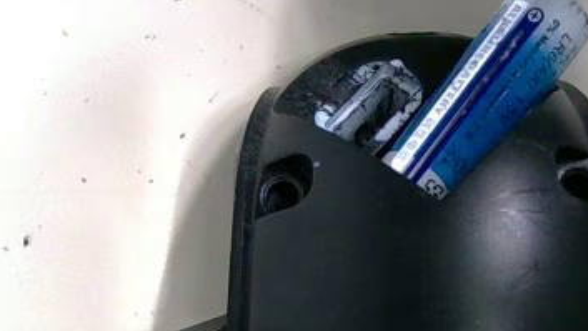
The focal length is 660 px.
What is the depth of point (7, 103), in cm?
11.8
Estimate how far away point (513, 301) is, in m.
0.084
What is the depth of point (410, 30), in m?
0.122
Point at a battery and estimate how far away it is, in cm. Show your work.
Location: (487, 85)
Endpoints: (458, 64), (524, 114)
Size in pixels = √((524 − 458)² + (114 − 64)²) = 83 px
Physical size ≈ 1.2 cm
Distance from the camera = focal length × physical size ÷ size in pixels = 660 × 1.2 ÷ 83 = 9.5 cm
